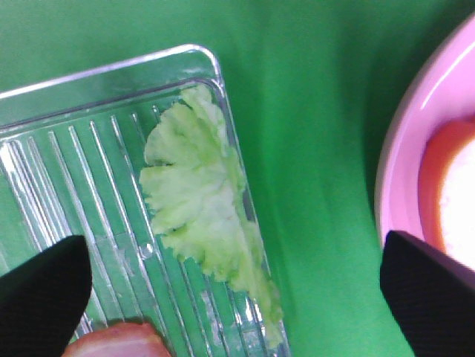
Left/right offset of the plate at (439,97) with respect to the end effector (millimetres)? Probably 94 millimetres to the right.
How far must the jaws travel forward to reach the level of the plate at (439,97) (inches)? About 2.6 inches, forward only.
